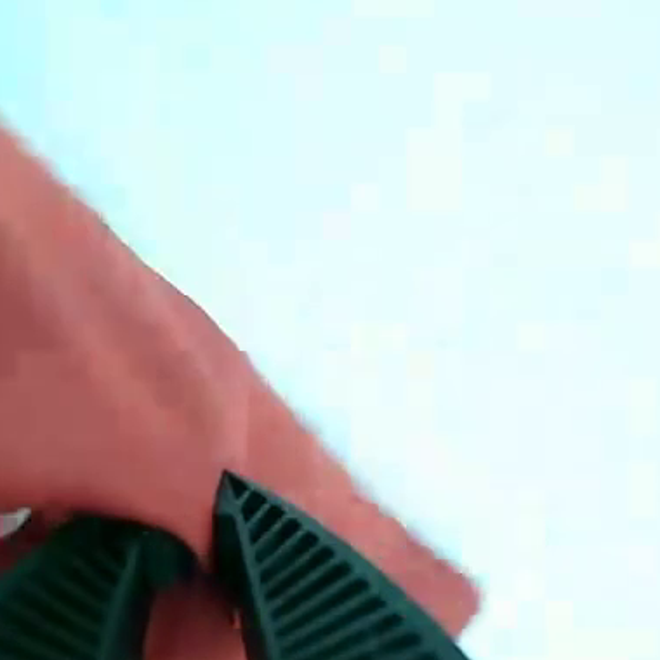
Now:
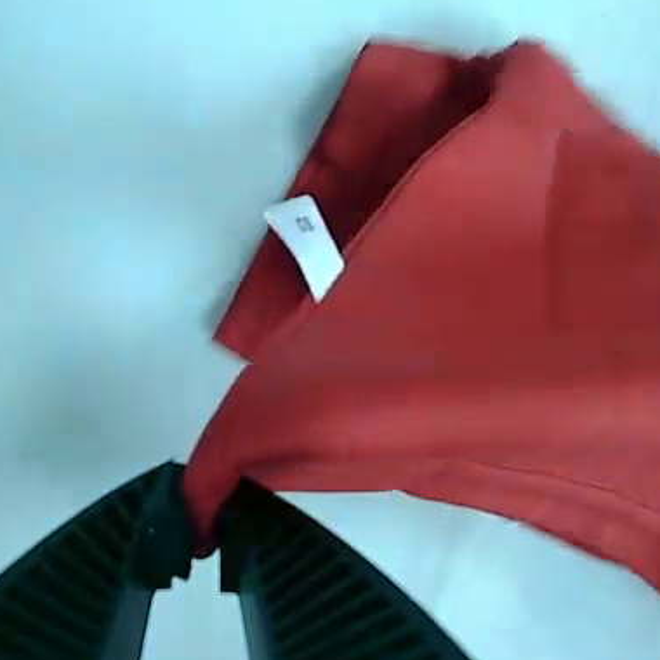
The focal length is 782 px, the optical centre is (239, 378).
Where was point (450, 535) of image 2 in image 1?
hidden
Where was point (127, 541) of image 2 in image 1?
on the gripper
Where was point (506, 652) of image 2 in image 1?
out of view
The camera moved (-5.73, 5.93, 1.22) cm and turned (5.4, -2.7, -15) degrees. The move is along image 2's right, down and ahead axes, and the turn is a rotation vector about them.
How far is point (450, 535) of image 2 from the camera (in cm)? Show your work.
Same point in image 1: hidden, so can't triangulate
Estimated depth ≈ 24.1 cm
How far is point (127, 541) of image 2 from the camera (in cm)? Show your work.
Same point in image 1: it moves with the camera, so can't triangulate
Estimated depth ≈ 11.3 cm
